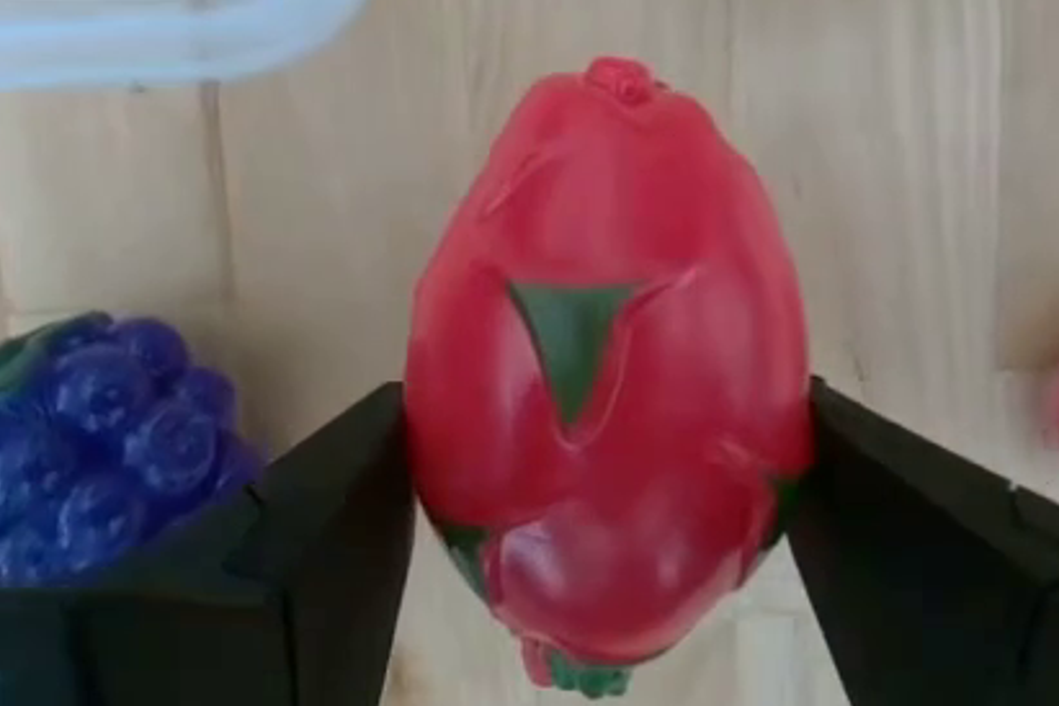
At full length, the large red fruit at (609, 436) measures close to 6.5 centimeters.
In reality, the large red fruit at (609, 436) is 4.4 centimeters wide.
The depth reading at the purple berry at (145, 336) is 13.6 centimeters.
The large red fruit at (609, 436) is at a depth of 8.3 centimeters.
